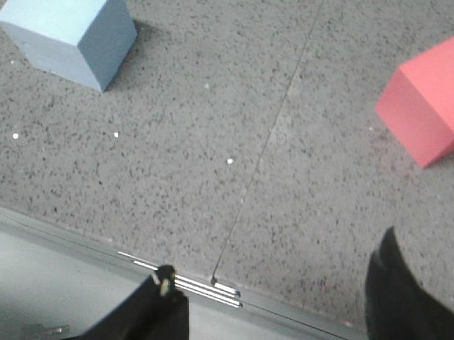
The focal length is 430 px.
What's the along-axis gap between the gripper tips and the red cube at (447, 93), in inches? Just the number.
7.3
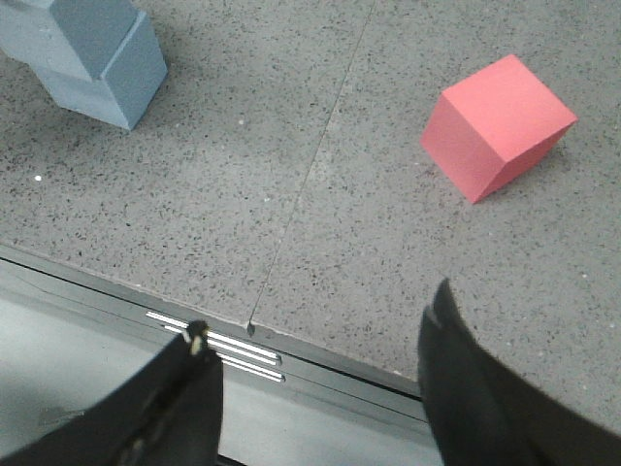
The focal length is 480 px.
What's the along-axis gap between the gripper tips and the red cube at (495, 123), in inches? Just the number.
7.9
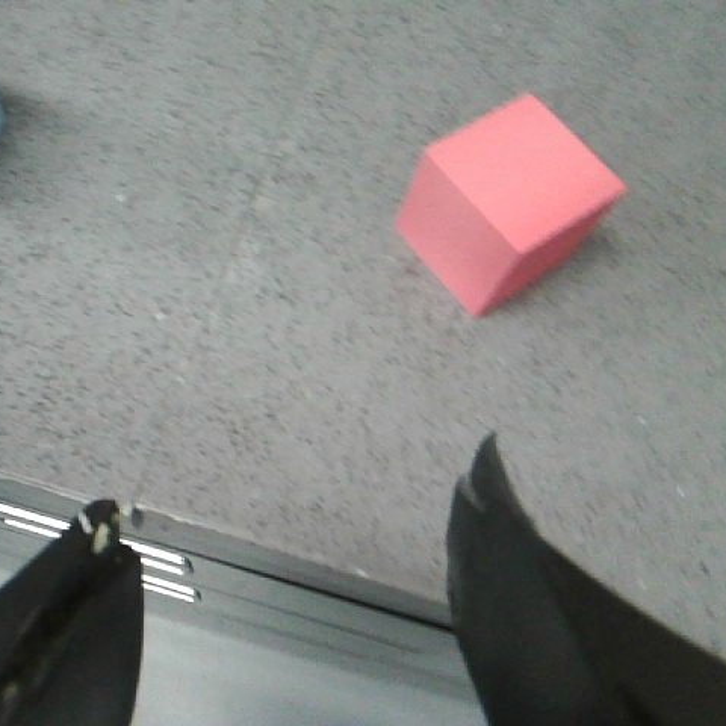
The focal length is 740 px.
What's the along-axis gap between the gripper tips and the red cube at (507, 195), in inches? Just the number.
8.2
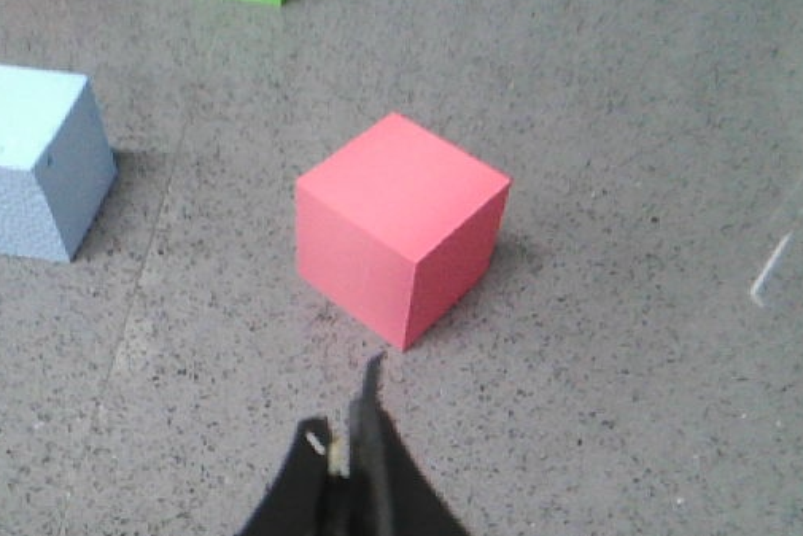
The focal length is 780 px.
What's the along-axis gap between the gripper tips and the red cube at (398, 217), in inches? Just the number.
7.2
